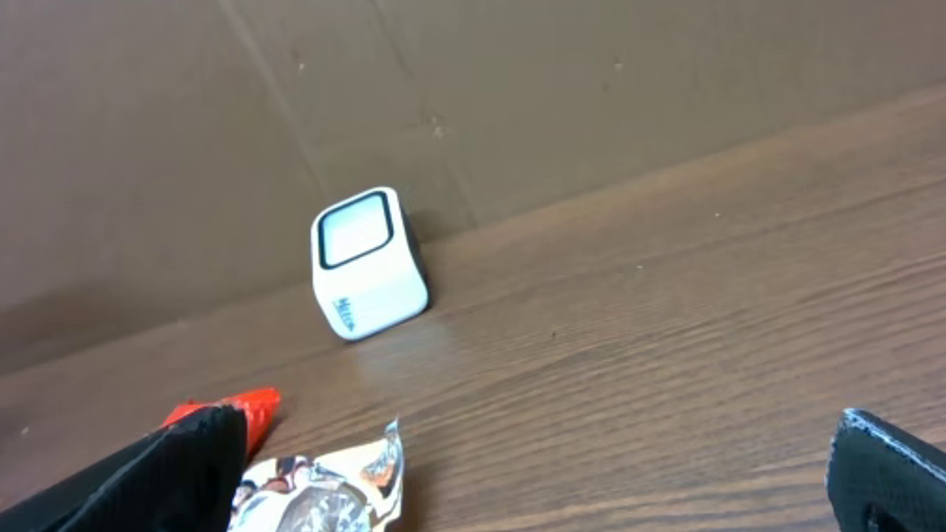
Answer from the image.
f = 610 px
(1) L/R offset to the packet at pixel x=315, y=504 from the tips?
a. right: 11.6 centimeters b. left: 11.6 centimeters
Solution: b. left: 11.6 centimeters
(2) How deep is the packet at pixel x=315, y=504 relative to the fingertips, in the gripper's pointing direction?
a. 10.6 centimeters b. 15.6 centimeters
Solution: b. 15.6 centimeters
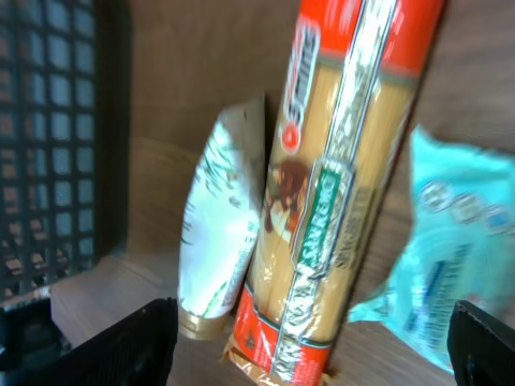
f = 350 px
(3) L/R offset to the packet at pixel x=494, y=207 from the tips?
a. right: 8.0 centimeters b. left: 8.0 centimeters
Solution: a. right: 8.0 centimeters
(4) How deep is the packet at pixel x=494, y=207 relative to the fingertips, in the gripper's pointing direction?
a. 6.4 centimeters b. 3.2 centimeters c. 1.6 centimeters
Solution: a. 6.4 centimeters
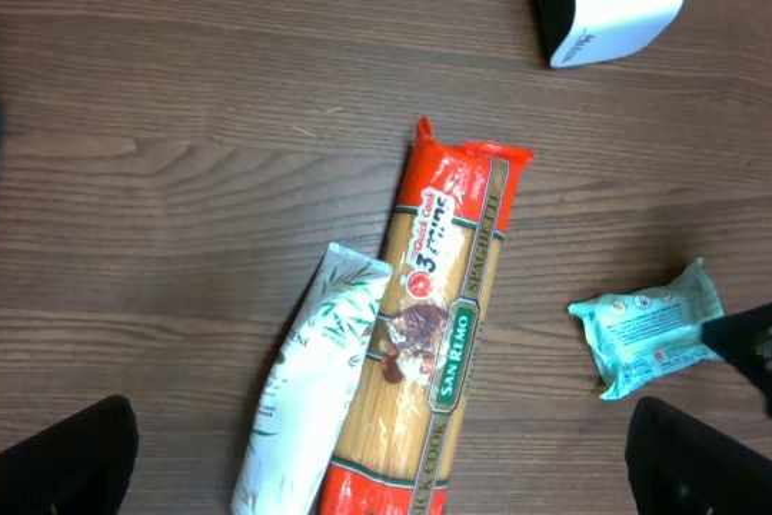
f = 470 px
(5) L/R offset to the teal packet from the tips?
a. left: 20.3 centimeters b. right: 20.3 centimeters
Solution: b. right: 20.3 centimeters
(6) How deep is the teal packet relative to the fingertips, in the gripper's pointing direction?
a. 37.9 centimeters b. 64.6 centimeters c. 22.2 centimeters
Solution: c. 22.2 centimeters
